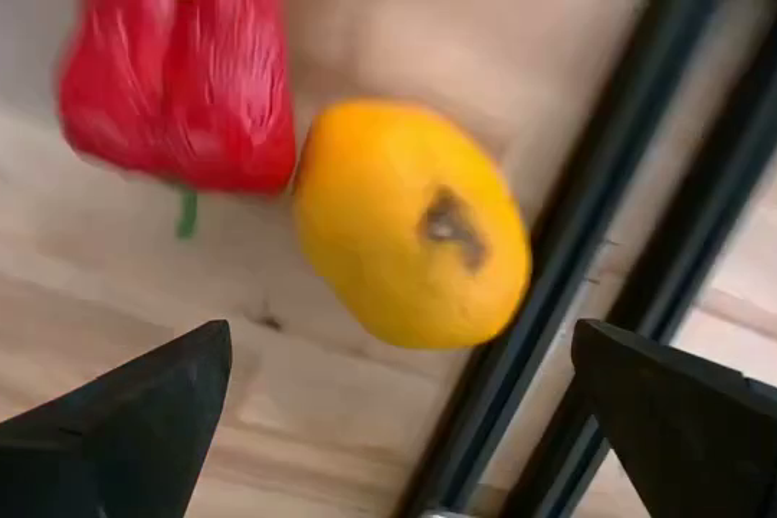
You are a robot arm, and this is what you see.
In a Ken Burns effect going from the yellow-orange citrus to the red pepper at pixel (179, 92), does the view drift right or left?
left
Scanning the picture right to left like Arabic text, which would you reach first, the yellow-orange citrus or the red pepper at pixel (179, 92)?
the yellow-orange citrus
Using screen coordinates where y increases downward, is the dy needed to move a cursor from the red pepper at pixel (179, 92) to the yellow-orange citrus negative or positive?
positive
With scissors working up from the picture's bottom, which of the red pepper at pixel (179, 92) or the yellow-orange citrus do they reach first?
the yellow-orange citrus
